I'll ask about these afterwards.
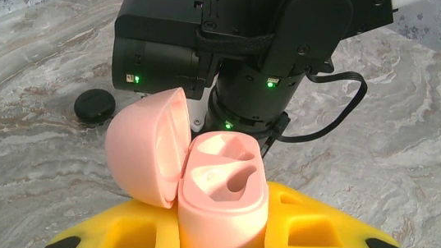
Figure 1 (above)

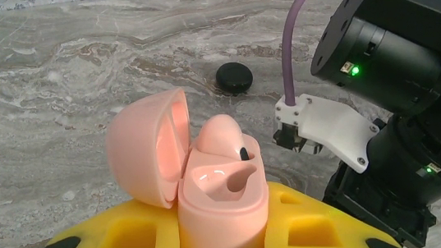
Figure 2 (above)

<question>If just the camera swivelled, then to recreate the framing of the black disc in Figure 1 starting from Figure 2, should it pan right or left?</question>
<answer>right</answer>
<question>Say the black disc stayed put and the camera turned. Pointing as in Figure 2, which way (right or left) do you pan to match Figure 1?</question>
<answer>right</answer>
